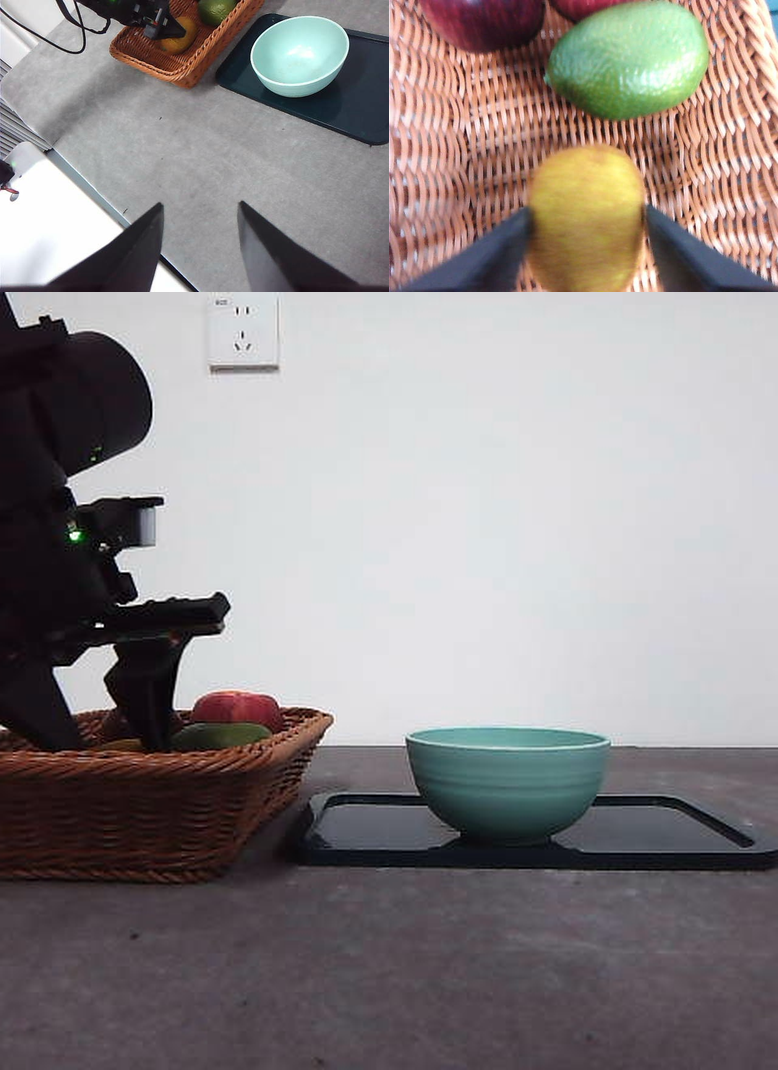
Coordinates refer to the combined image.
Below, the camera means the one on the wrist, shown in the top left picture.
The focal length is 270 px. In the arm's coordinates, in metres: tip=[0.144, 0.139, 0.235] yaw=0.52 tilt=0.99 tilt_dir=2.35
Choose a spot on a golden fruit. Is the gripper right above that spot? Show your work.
Golden fruit: pixel (179, 46)
Where the gripper would land: (271, 276)
Error right in the picture ≈ -0.101 m
Error up in the picture ≈ 0.353 m
Picture right, in the arm's axes = (cos(yaw), sin(yaw)) = (cos(0.52), sin(0.52)) = (0.868, 0.497)
Picture up, in the arm's axes = (-sin(yaw), cos(yaw)) = (-0.497, 0.868)
Move = error right × picture right + error up × picture up = -0.101 × (0.868, 0.497) + 0.353 × (-0.497, 0.868) = (-0.263, 0.256) m
Target = tip + move = (0.144, 0.139) + (-0.263, 0.256) = (-0.119, 0.395) m
Distance to move = √((-0.263)² + 0.256²) = 0.367 m
Lined up (within 0.02 m)? 0.367 ≥ 0.02, so no
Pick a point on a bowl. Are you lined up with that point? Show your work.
Bowl: pixel (299, 55)
Where the gripper would land: (271, 276)
Error right in the picture ≈ 0.081 m
Error up in the picture ≈ 0.292 m
Picture right, in the arm's axes = (cos(yaw), sin(yaw)) = (cos(0.52), sin(0.52)) = (0.868, 0.497)
Picture up, in the arm's axes = (-sin(yaw), cos(yaw)) = (-0.497, 0.868)
Move = error right × picture right + error up × picture up = 0.081 × (0.868, 0.497) + 0.292 × (-0.497, 0.868) = (-0.075, 0.294) m
Target = tip + move = (0.144, 0.139) + (-0.075, 0.294) = (0.069, 0.433) m
Distance to move = √((-0.075)² + 0.294²) = 0.303 m
Lined up (within 0.02 m)? 0.303 ≥ 0.02, so no
